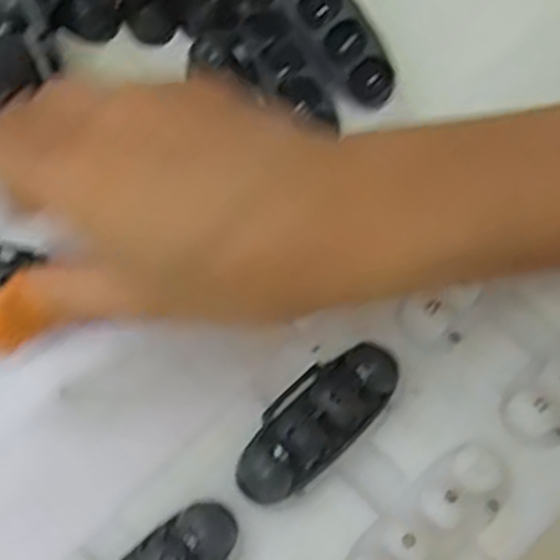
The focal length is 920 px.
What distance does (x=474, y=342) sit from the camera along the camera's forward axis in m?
0.308

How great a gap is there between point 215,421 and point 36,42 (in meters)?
0.146

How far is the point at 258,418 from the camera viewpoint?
0.955ft

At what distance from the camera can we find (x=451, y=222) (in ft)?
0.839

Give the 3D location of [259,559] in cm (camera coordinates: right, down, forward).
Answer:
(-0.6, 8.6, 27.7)

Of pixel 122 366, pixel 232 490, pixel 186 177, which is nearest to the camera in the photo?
pixel 186 177

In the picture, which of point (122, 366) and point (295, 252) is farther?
point (122, 366)

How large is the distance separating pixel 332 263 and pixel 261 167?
0.032 metres

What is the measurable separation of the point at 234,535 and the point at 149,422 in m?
0.056

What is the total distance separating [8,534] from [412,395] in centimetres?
14.0

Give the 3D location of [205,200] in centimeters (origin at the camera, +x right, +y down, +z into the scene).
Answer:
(-2.0, -2.1, 25.6)

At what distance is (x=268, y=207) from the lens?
0.840ft

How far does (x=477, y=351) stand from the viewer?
1.005 feet

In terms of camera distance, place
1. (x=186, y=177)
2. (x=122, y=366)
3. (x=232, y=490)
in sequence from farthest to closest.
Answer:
(x=122, y=366)
(x=232, y=490)
(x=186, y=177)

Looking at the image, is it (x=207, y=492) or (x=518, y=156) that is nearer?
(x=518, y=156)

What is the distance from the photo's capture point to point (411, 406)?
0.296 m

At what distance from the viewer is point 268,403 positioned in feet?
0.972

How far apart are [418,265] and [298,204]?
37 millimetres

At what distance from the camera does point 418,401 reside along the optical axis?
29.7 centimetres

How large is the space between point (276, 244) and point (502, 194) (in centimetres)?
6.3

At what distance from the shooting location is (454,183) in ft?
0.839

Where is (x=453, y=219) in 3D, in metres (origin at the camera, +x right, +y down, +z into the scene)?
(0.047, -0.016, 0.256)

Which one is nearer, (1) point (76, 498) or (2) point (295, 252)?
(2) point (295, 252)
